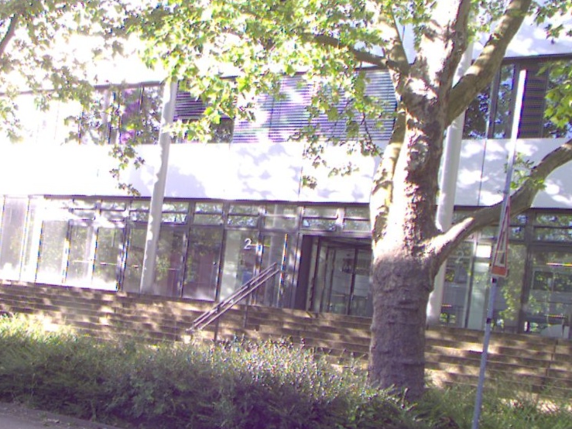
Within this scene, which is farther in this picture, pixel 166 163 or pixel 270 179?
pixel 270 179

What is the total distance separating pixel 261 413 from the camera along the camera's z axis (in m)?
8.95

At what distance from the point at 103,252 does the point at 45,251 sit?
10.2 ft

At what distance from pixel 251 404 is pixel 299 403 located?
21.9 inches

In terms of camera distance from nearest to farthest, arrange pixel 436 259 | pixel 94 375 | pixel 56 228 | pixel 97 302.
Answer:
pixel 436 259 → pixel 94 375 → pixel 97 302 → pixel 56 228

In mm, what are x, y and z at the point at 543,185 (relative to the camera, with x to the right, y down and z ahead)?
(2877, -276, 9427)

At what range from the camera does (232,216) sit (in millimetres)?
24267

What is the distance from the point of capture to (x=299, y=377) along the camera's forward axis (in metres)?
9.08

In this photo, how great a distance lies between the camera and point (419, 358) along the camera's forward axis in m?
8.85

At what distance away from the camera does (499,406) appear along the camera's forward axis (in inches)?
374

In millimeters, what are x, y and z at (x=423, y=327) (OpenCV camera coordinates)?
(1527, 1245, 8893)

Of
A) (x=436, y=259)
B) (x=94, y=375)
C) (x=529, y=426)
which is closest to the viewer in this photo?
(x=529, y=426)

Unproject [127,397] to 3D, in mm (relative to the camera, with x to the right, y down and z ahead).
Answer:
(-1984, 2201, 9270)

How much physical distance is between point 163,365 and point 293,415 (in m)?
1.89

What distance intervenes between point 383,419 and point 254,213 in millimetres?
21104

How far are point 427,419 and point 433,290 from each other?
1.44m

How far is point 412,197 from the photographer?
9.06 metres

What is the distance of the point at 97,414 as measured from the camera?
9.58 m

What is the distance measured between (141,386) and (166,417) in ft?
1.64

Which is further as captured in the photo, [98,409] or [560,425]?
[98,409]

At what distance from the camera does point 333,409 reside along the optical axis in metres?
8.57

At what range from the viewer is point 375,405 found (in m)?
8.43

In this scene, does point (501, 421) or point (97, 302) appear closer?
point (501, 421)
